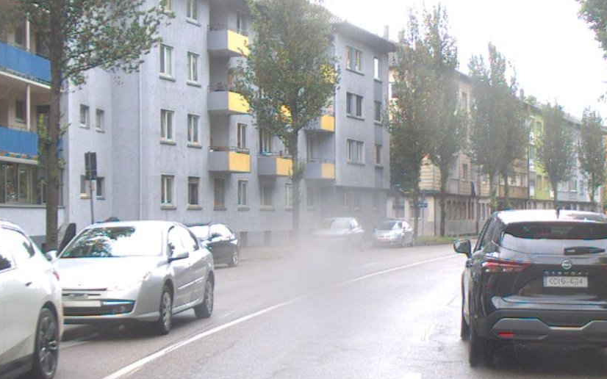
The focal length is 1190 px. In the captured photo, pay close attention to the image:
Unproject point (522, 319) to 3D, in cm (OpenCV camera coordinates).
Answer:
(209, 118, 1123)

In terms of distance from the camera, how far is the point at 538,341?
11204mm

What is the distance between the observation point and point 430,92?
259 feet

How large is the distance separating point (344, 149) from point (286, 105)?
1994 centimetres

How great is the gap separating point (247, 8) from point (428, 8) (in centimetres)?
2160

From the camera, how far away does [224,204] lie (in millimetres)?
57687

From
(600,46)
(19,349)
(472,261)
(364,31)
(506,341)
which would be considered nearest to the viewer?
(19,349)

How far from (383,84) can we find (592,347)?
68310mm

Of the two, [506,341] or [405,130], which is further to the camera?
[405,130]

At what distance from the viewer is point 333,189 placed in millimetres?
70334

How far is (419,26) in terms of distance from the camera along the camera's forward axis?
72.7m

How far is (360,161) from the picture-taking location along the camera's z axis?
74452 millimetres

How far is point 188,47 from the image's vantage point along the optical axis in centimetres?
5403

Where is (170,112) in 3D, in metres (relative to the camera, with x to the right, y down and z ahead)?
(-5.83, -3.20, 52.30)

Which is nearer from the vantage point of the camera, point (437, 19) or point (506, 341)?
point (506, 341)

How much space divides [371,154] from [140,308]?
61.3 meters

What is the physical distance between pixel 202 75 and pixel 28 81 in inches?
602

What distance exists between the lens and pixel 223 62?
58539mm

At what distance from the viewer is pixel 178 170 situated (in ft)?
174

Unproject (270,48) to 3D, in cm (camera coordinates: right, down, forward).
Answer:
(-140, -579, 5138)

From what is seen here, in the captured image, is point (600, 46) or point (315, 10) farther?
point (600, 46)

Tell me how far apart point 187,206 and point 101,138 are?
244 inches

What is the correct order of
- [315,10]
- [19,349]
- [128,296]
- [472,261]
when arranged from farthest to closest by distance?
[315,10]
[128,296]
[472,261]
[19,349]
